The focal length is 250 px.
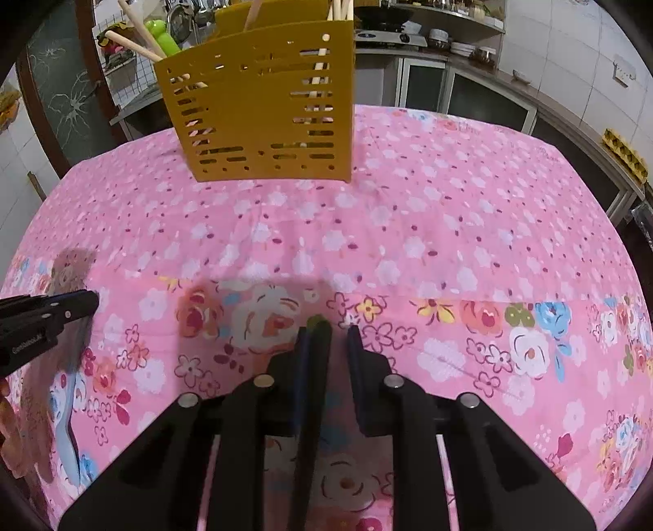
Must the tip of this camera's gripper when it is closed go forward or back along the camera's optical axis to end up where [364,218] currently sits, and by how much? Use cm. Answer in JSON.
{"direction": "forward", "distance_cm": 4.1}

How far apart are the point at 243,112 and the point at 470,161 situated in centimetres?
22.2

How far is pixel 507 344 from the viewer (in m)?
0.115

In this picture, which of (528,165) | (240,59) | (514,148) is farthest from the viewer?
(514,148)

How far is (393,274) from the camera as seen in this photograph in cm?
14.5

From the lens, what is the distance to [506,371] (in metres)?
0.106

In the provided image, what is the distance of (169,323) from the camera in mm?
131

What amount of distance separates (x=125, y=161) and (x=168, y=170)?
146 mm

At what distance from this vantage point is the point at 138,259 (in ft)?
0.525

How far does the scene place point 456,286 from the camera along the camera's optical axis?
0.453 feet

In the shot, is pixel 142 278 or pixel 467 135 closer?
pixel 142 278

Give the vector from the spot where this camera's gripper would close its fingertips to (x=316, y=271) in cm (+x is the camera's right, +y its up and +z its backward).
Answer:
(-0.7, 3.5, -1.9)

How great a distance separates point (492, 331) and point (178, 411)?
0.508 ft

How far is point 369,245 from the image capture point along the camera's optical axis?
0.515 feet

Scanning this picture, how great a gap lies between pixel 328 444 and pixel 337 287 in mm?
84

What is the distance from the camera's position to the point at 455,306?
5.15 inches

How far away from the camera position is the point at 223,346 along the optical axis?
124mm

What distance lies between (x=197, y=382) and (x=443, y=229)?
0.599 feet

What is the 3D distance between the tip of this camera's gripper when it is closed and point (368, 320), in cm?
2.3

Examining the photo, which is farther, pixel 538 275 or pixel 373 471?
pixel 538 275

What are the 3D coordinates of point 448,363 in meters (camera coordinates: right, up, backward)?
(0.063, -0.049, -0.113)

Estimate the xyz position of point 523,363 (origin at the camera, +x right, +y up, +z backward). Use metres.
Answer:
(0.116, -0.056, -0.106)

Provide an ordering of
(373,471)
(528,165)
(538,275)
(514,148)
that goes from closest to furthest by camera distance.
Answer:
1. (373,471)
2. (538,275)
3. (528,165)
4. (514,148)

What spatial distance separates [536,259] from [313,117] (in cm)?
20.0

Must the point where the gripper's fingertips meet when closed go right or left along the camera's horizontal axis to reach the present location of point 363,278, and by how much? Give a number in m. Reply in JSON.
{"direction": "right", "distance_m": 0.020}

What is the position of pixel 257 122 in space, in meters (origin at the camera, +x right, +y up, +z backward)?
(-0.052, 0.109, -0.159)

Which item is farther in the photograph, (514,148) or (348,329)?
(514,148)
